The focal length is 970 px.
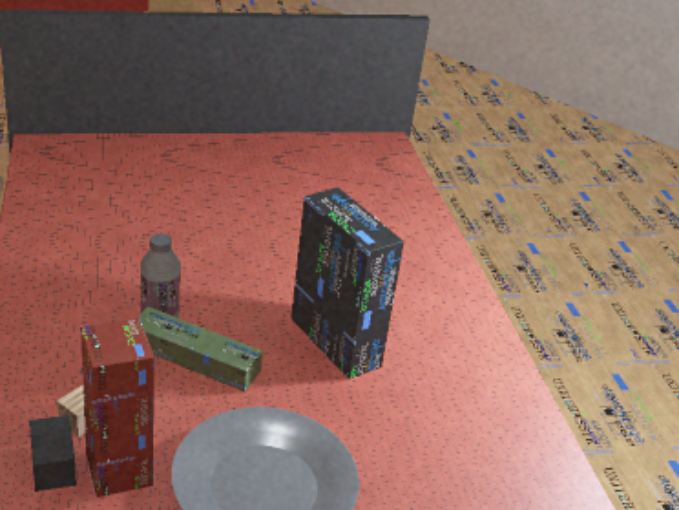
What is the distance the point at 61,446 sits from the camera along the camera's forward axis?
1.108 metres

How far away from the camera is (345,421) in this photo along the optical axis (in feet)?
4.159

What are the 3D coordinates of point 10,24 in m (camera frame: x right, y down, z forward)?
(-0.588, -0.411, 1.670)

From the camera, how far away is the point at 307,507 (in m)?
1.137

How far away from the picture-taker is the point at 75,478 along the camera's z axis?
1.114m

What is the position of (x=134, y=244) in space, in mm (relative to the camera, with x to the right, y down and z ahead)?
(-332, -17, 1539)

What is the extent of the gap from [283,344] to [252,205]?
37.2 centimetres

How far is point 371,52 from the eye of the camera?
6.074ft

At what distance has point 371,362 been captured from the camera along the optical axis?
1343 millimetres

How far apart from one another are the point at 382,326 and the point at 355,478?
232 millimetres

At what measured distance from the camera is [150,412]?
3.503ft

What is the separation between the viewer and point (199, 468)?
115.6cm

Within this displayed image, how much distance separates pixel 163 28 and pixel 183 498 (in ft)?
3.113

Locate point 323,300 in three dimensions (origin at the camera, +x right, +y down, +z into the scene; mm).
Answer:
(-22, 63, 1335)

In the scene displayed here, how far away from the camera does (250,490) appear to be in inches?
45.12

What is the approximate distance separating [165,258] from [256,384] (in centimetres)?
21.5
